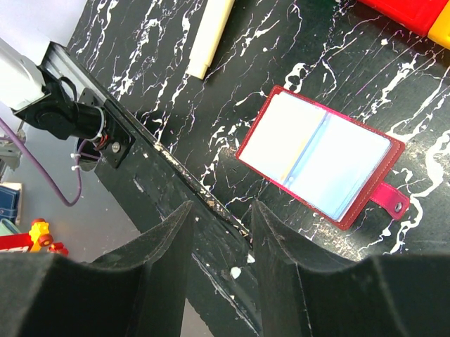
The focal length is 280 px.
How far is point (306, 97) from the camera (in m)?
0.32
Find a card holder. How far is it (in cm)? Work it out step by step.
Position in the image: (328, 159)
Edges: (255, 122), (408, 205)
Size in pixels = √((408 - 255)² + (205 - 122)²) = 174 px
Actual size ≈ 19.0 cm
Distance from the camera = focal length × actual size / size in pixels = 280 × 19.0 / 174 = 30.6 cm
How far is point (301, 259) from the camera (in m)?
0.07
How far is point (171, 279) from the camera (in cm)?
8.7
